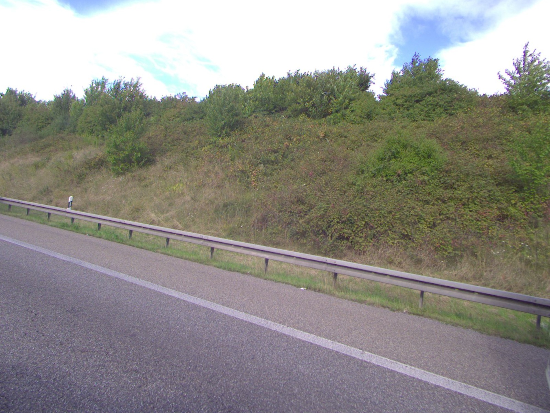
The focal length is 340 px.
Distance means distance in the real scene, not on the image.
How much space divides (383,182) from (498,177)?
464cm

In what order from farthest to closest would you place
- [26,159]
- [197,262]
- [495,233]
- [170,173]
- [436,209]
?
1. [26,159]
2. [170,173]
3. [436,209]
4. [495,233]
5. [197,262]

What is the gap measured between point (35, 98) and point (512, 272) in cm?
6938

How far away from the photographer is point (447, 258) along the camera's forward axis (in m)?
10.8

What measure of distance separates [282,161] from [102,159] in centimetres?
1580

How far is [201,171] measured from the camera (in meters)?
21.5

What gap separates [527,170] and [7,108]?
6078 cm

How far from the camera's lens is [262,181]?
18.3 meters

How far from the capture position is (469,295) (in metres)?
6.71

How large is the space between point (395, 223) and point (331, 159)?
22.5 ft

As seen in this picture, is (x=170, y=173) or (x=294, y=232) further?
(x=170, y=173)

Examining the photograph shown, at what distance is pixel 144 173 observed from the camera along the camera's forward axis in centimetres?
2327

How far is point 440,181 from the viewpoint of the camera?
1288cm

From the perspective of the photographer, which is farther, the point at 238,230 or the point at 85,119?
the point at 85,119

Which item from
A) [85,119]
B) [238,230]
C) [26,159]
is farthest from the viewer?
[85,119]

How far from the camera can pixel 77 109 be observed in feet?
140

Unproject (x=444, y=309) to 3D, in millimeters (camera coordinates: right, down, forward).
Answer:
(4280, 2488, 8620)

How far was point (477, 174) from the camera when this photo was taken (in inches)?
521

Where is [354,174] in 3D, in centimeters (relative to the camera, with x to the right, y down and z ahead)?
(348, -135, 1503)

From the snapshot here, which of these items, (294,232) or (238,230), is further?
(238,230)

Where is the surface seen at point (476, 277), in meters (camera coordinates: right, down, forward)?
(5.86, 1.98, 9.98)

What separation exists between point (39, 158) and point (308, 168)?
99.5ft

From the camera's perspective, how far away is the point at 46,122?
45560mm
